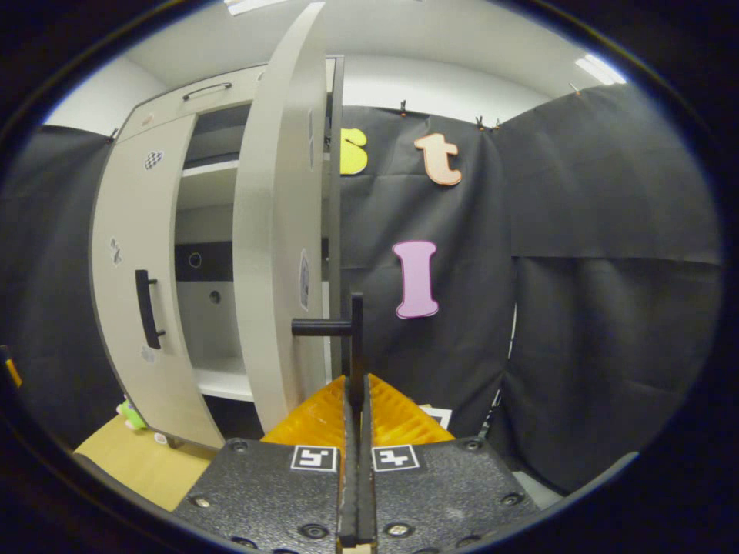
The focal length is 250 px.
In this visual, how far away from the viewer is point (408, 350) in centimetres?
91.1

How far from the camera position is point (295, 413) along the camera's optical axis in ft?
0.287

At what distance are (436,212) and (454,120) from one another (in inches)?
22.20

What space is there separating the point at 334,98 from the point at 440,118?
2.772 feet

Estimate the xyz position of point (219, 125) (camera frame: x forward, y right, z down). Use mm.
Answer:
(347, -303, -365)

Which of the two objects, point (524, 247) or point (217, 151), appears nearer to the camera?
point (217, 151)

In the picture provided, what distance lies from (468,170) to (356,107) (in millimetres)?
566

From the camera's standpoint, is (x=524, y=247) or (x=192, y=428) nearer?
(x=192, y=428)

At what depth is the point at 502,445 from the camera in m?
0.895

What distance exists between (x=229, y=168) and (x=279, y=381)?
1.209 feet

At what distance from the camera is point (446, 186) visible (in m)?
0.883

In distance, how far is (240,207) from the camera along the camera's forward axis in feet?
0.257

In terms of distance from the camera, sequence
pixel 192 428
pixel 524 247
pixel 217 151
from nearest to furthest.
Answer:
pixel 192 428
pixel 217 151
pixel 524 247

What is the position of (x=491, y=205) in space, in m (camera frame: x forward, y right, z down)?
(0.893, 0.506, -0.336)

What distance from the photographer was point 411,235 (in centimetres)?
88.0

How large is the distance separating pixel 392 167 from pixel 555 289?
2.585 feet

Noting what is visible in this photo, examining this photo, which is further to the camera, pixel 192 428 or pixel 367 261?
pixel 367 261

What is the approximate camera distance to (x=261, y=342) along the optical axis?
0.085m

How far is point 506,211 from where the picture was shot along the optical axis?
889 mm

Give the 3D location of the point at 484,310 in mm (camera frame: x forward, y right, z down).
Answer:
(926, 472, 151)

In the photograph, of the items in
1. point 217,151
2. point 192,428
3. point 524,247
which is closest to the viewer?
point 192,428

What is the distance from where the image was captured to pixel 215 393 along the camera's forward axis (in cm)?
36.0

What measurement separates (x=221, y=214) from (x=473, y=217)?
0.885 meters
